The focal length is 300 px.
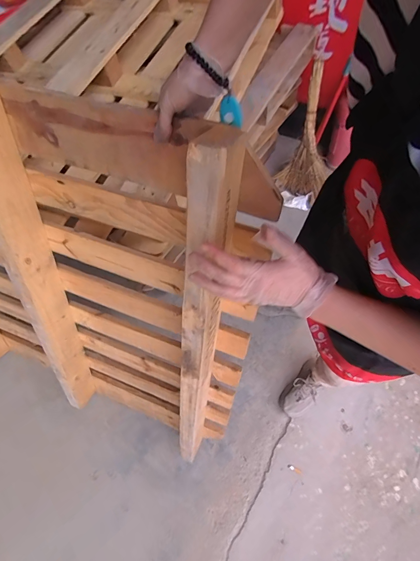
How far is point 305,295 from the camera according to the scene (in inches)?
14.78

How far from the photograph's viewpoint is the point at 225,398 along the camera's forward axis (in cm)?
87.4

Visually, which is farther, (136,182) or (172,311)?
(172,311)

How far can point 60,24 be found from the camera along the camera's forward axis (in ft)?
4.156

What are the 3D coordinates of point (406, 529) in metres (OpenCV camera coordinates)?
(0.645, 0.816, 0.986)

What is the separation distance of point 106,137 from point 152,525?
46.07 inches

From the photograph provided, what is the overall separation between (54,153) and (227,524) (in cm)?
119.1

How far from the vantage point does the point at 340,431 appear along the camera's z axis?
1.117 metres

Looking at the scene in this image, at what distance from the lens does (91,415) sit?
1166 millimetres

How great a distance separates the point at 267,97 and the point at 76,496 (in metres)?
1.550

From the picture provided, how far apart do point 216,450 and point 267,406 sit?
0.246m

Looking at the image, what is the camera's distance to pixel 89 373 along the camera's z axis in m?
1.102

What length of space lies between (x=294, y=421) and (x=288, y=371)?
0.178m

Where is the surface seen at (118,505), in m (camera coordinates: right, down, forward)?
(-0.316, 0.775, 1.036)

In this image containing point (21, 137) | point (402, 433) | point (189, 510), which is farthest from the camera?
point (402, 433)

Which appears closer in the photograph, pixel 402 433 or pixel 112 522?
pixel 112 522

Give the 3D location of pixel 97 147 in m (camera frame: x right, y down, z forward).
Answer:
(-0.197, -0.233, 0.528)

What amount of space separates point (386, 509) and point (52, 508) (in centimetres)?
114.7

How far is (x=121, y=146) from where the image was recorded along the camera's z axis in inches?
19.97

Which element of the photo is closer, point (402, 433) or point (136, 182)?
point (136, 182)

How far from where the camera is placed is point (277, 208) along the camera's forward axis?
19.12 inches

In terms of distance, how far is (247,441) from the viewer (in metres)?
1.105

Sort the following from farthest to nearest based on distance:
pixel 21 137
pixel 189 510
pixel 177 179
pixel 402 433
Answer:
pixel 402 433 > pixel 189 510 > pixel 21 137 > pixel 177 179
